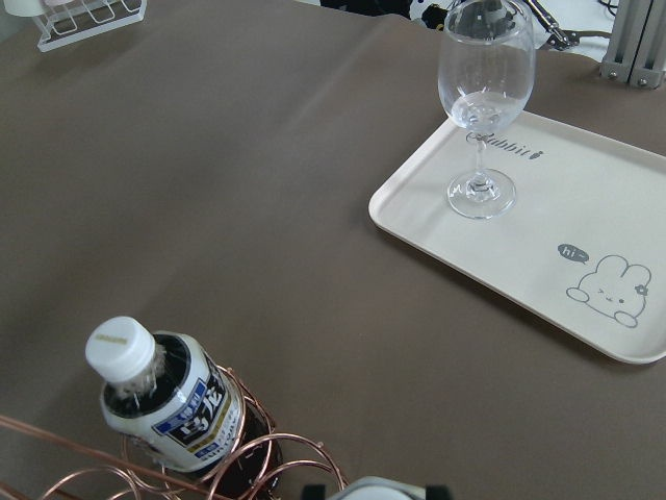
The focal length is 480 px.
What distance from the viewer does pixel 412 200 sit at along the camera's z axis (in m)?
0.531

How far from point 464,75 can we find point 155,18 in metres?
0.810

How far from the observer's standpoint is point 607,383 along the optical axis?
0.379 meters

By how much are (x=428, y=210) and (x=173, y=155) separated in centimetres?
37.7

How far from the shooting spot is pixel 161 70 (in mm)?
827

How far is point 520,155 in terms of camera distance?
0.534 meters

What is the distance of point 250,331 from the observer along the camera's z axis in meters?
0.482

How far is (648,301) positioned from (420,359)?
19.9cm

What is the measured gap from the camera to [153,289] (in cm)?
54.4

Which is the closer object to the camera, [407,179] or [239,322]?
[239,322]

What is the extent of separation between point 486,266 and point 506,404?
0.132m

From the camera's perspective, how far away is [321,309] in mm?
478

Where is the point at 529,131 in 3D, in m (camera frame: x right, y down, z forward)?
(0.223, -0.134, 0.551)

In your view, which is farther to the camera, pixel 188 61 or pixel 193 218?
pixel 188 61

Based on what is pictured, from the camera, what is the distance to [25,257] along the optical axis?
2.048 ft

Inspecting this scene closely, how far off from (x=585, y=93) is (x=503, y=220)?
21.2cm

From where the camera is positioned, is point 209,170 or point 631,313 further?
point 209,170

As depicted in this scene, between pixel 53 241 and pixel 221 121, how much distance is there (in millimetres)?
278

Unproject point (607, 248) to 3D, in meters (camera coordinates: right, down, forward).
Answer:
(0.253, 0.000, 0.445)

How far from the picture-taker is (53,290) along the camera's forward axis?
578mm

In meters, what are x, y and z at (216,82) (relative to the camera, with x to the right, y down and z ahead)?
(-0.186, -0.263, 0.765)

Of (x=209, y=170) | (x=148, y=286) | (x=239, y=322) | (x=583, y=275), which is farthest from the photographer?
(x=209, y=170)

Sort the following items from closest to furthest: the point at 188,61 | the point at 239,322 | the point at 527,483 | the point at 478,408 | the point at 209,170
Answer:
the point at 527,483 < the point at 478,408 < the point at 239,322 < the point at 209,170 < the point at 188,61
